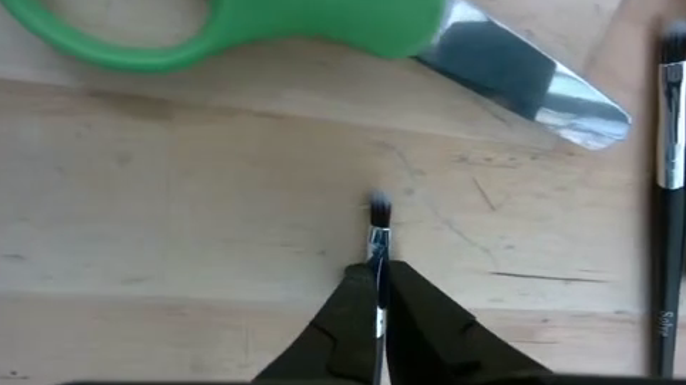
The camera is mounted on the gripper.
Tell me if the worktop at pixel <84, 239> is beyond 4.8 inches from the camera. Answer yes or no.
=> No.
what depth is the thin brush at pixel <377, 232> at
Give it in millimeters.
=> Approx. 102 millimeters.
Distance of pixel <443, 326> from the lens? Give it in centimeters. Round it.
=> Approx. 7 centimeters.
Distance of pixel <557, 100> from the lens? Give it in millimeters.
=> Approx. 88 millimeters.
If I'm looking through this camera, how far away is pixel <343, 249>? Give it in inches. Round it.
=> Approx. 4 inches.
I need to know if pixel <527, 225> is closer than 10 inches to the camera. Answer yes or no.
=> Yes.
